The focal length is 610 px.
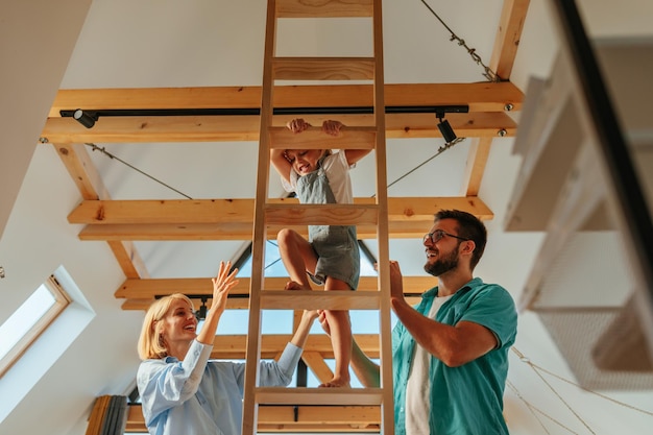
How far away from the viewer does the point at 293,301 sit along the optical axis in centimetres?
176

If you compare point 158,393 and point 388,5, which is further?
point 388,5

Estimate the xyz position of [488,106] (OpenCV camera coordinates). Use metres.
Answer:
(0.84, -0.58, 3.18)

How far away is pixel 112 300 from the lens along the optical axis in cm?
499

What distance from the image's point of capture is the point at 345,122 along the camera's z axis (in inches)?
130

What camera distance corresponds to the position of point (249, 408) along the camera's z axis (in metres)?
1.63

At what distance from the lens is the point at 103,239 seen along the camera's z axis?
4.32m

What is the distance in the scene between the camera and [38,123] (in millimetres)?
2045

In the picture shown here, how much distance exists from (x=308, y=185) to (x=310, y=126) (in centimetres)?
36

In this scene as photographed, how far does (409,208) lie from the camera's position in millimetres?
4090

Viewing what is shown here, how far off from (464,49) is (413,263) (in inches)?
98.2

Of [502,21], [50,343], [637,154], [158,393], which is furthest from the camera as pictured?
[50,343]

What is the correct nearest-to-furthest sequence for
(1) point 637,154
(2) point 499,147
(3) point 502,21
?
(1) point 637,154
(3) point 502,21
(2) point 499,147

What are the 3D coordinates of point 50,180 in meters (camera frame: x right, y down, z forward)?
(-1.70, -0.23, 3.77)

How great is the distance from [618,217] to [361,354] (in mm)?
1782

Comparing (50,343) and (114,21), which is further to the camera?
(50,343)

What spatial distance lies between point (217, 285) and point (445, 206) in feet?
7.96

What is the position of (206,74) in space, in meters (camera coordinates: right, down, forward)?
(-0.76, -0.90, 3.83)

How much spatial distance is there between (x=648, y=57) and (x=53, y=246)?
4021 mm

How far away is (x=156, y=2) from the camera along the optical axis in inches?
129

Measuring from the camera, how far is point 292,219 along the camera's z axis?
74.5 inches

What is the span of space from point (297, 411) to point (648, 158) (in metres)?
5.79

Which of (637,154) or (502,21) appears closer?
(637,154)
